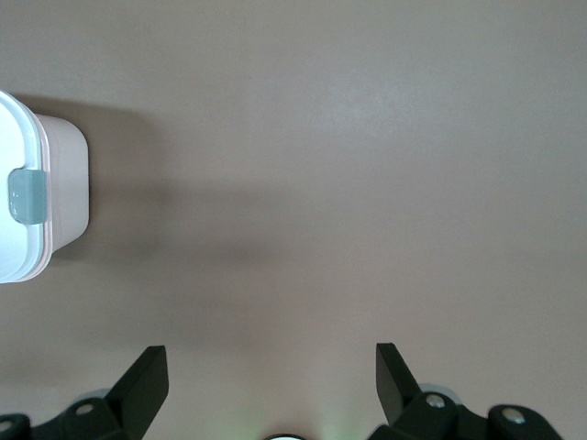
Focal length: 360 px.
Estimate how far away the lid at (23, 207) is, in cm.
44.6
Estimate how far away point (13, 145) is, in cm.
41.1
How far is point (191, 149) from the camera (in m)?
0.562
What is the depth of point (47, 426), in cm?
10.5
